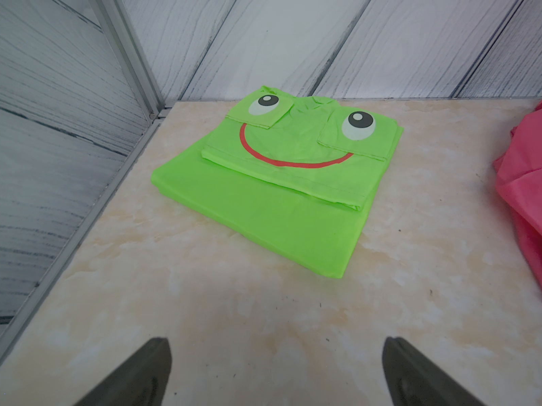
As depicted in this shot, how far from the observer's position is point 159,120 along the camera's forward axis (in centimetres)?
35.1

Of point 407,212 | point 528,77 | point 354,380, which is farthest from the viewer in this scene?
point 528,77

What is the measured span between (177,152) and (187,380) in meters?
0.237

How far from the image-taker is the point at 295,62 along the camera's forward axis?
345 millimetres

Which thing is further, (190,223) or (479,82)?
(479,82)

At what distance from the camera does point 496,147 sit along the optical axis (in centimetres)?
26.7

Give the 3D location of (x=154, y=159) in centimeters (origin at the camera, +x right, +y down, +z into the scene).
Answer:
(-14.8, -5.1, 28.9)

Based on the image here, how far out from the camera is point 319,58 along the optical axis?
341 mm

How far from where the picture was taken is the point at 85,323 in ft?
0.543

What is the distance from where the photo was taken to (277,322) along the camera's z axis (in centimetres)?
16.0

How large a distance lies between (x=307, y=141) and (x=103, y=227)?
0.225 metres

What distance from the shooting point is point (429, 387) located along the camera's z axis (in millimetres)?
64

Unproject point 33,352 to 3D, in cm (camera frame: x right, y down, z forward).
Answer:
(-16.9, 9.9, 15.5)

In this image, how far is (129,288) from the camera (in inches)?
7.13

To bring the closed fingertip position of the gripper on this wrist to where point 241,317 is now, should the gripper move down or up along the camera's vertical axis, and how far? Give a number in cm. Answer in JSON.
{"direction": "down", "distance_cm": 2.5}

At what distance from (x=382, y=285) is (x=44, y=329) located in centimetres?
25.8

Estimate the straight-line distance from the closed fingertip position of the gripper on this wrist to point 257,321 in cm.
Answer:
7.3

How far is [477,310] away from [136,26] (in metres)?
0.490

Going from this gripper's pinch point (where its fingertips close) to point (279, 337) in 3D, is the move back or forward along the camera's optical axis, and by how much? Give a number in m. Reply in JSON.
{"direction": "forward", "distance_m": 0.061}

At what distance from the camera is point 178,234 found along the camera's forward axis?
21.0 cm

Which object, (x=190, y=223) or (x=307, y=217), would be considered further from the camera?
(x=190, y=223)

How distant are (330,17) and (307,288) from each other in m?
0.327

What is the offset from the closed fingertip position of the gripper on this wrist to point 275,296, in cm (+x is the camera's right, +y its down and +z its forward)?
(0.5, 1.3, 7.8)

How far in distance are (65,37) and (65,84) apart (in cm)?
4.9

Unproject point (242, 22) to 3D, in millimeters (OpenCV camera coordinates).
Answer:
(-39, -232, 321)

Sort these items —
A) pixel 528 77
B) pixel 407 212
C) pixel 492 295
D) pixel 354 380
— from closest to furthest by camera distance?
pixel 354 380 → pixel 492 295 → pixel 407 212 → pixel 528 77

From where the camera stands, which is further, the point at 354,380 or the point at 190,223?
the point at 190,223
